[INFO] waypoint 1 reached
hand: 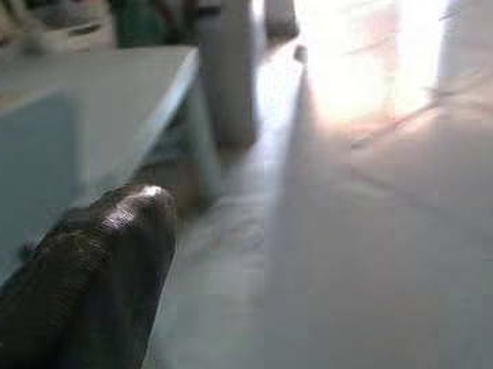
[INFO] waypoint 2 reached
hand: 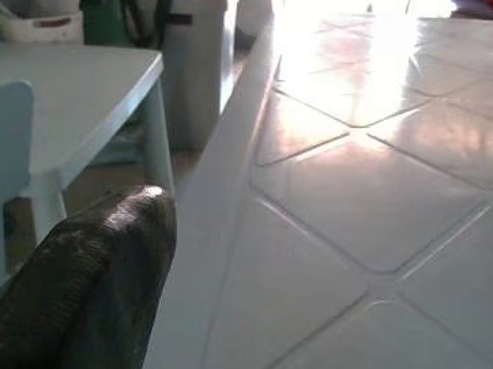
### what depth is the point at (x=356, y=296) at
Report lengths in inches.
Around 9.1 inches

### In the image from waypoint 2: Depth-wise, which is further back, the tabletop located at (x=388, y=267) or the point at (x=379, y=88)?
The point at (x=379, y=88)

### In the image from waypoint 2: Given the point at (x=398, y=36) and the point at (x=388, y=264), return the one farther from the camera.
The point at (x=398, y=36)

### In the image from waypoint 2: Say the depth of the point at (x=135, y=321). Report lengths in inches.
Around 3.3 inches

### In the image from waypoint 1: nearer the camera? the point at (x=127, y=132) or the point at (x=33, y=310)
The point at (x=33, y=310)

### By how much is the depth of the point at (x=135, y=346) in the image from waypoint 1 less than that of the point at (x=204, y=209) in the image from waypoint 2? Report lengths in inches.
8.4 inches

